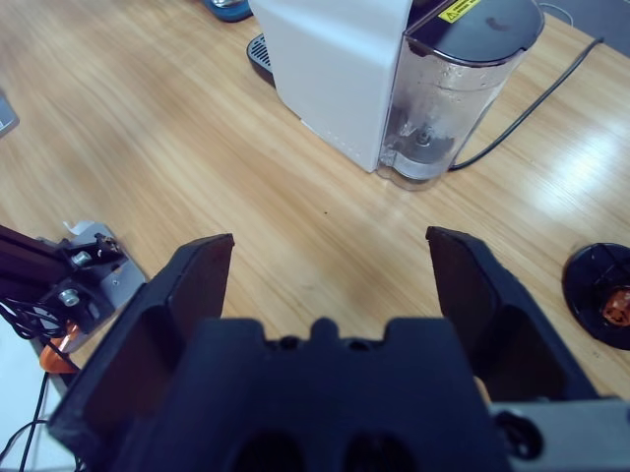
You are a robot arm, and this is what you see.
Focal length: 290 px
As seen in the photo, which lies farther from the camera: the spot at pixel (73,112) or the spot at pixel (325,301)? Answer: Probably the spot at pixel (73,112).
Determine the additional camera distance of the spot at pixel (534,100) over the spot at pixel (132,287). Answer in mm. Answer: Roughly 68 millimeters farther from the camera.
Find the distance between the spot at pixel (458,26) and the camera. Answer in mm. Answer: Estimated at 202 millimeters.
Of the spot at pixel (367,33) and the spot at pixel (137,146), which is a longer way from the camera? Answer: The spot at pixel (137,146), it's more distant.
Quick check: how far is the spot at pixel (137,146) from the spot at pixel (534,100), in mm? Answer: Somewhere around 533 millimeters.
